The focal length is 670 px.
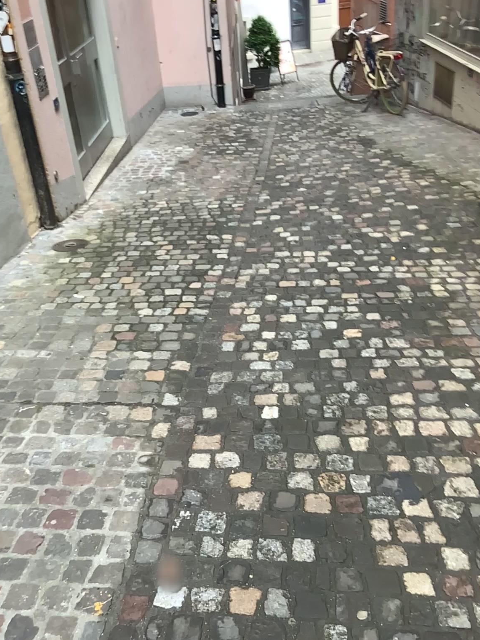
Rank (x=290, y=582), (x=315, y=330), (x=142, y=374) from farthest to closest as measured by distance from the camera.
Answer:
1. (x=315, y=330)
2. (x=142, y=374)
3. (x=290, y=582)

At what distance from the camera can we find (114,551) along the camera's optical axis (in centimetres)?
210

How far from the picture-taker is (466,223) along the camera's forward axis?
4.79m

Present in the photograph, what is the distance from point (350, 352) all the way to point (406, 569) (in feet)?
4.28

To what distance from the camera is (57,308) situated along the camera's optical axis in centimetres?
372

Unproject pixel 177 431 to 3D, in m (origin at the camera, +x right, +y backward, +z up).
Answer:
(-0.25, -2.67, -0.44)

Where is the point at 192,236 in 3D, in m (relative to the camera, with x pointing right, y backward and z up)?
(-0.34, -4.79, 0.60)

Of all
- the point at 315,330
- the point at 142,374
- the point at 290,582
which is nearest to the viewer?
the point at 290,582

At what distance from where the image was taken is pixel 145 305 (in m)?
3.73

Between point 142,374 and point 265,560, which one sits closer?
point 265,560

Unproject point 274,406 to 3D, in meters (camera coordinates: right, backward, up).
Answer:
(0.14, -2.80, -0.35)

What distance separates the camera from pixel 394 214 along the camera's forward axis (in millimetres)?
4963

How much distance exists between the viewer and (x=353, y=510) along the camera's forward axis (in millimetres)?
2225

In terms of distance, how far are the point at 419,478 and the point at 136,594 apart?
3.33 feet

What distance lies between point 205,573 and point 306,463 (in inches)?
23.6

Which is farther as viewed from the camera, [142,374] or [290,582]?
[142,374]

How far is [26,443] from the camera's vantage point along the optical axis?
2606 mm

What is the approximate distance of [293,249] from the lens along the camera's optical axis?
4427 millimetres

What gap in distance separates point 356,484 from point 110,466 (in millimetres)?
882

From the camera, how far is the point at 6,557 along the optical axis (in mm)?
2088

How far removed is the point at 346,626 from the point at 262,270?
2.55 m

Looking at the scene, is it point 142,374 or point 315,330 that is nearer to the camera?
point 142,374

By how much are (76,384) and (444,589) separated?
1.74m
